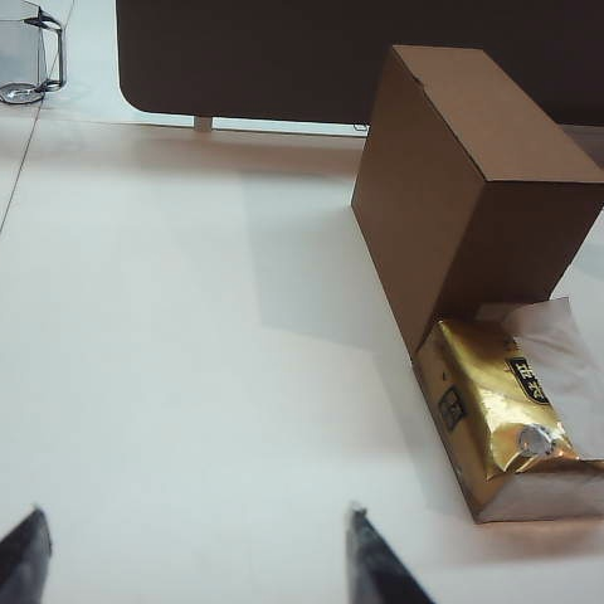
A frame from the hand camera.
- Tell me the along-axis distance from the gripper's tips to the tissue pack @ (520, 468).
- 19.3 cm
- How far is the fingertip position from the brown cardboard box @ (477, 200)?
- 33.8 cm
- The tissue pack @ (520, 468), relative to the gripper: left side or right side?
- right
